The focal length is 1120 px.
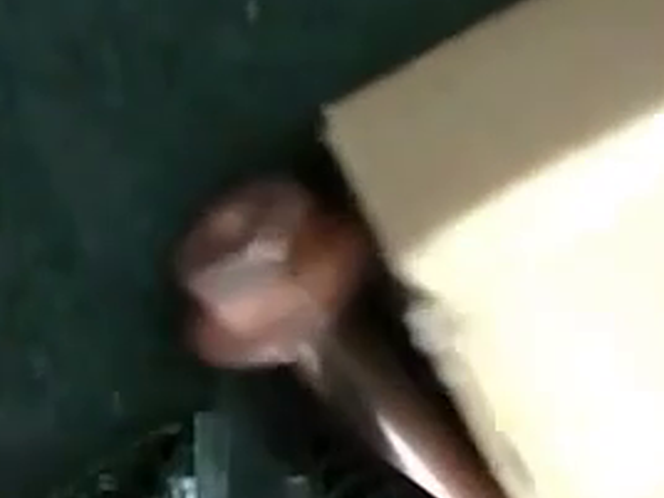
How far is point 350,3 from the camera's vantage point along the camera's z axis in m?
0.12

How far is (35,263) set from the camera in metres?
0.12

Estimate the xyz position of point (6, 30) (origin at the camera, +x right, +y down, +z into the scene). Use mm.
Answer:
(-32, -21, 111)

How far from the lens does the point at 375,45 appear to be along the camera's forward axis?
120mm

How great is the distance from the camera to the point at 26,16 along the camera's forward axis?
0.365ft

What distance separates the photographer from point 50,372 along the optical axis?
0.12 metres

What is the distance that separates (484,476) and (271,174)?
0.141 feet

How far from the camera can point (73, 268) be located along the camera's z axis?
4.79 inches

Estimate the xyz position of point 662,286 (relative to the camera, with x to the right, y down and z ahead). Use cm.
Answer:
(4.2, 0.5, 14.2)

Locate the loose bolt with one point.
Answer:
(263, 263)

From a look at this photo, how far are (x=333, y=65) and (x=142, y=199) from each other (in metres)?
0.03

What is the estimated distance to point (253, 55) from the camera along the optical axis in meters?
0.12

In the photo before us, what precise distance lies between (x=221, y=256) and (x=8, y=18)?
0.03 meters

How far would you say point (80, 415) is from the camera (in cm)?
12.8

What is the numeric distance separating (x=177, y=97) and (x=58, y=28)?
1.4 cm
